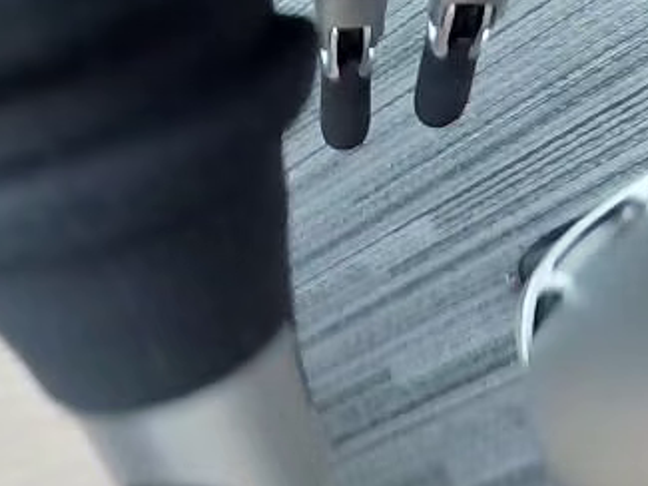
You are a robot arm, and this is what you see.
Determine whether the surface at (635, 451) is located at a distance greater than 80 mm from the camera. Yes
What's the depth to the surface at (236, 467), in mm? 59 mm
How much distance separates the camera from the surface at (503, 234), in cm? 56.5 cm
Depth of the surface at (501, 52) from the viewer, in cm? 58.5 cm
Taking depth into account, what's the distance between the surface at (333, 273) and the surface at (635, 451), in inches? 16.7 in
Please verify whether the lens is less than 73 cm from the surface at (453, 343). Yes
